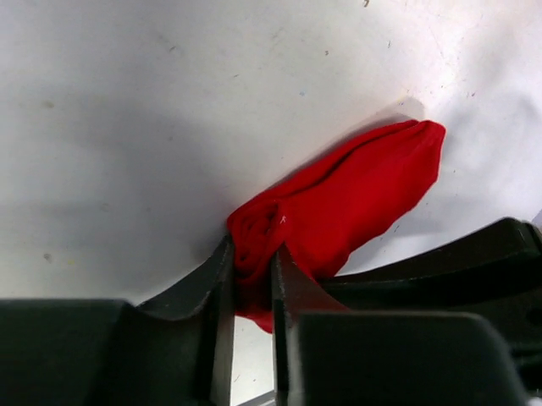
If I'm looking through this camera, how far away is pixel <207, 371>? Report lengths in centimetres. About 6.9 centimetres.
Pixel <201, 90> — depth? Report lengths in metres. About 0.106 metres.
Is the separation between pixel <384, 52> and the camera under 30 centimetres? Yes.
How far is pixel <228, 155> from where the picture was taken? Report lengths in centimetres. About 12.6 centimetres.
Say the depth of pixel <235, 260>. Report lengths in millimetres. About 129 millimetres.
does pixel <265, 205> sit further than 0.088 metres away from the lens Yes.
